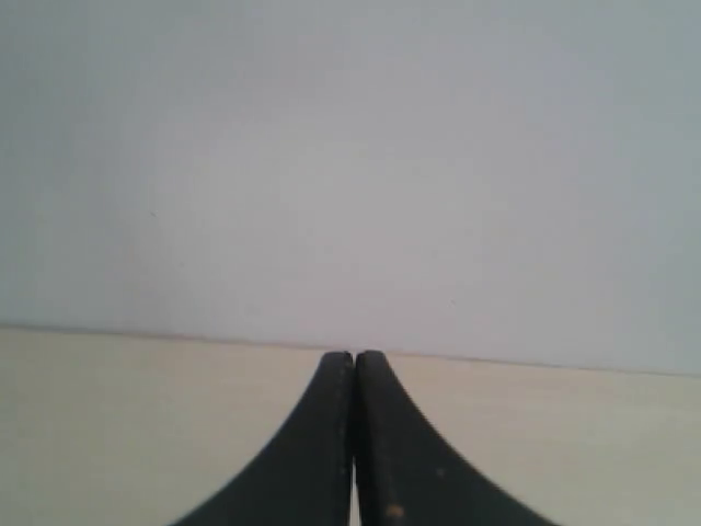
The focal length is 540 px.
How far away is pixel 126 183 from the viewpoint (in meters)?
0.48

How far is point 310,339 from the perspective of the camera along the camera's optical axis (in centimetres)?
58.3

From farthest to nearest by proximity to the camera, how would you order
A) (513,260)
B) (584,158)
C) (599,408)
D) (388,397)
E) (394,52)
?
(599,408) → (513,260) → (584,158) → (394,52) → (388,397)

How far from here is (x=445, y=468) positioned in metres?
0.07

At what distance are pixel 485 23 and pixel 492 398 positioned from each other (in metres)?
0.37

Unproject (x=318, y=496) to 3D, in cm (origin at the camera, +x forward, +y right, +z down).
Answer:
(6.6, -0.4, 3.1)

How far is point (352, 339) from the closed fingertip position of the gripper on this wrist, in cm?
46.7

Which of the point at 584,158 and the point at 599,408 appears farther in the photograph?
the point at 599,408

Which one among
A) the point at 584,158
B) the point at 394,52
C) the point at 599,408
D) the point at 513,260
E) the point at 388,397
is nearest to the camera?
the point at 388,397

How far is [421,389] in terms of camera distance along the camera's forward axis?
574 millimetres

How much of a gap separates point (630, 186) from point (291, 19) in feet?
1.02

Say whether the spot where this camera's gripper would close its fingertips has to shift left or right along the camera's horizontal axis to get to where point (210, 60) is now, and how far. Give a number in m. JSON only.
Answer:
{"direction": "left", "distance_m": 0.107}

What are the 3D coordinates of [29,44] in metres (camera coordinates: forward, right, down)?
(0.410, -0.241, -0.150)

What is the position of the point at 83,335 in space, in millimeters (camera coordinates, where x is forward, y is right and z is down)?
(607, -296, 103)

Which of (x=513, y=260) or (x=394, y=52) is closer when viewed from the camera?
(x=394, y=52)

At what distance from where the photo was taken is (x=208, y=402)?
54.2cm

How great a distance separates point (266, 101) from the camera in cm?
42.9

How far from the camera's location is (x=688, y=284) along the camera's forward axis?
1.731 feet

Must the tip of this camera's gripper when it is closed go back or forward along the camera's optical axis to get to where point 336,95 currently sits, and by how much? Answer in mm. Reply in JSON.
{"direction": "forward", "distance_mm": 304}

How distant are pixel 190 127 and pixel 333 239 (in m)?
0.16

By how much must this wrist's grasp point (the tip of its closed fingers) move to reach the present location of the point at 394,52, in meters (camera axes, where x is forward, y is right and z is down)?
(0.283, 0.032, -0.176)

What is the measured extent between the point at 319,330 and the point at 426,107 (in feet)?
0.87

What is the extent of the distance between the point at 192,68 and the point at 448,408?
15.76 inches

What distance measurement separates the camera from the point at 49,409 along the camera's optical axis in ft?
1.73

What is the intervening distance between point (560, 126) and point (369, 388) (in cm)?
39.4

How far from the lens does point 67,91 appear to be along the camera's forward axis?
42.9 centimetres
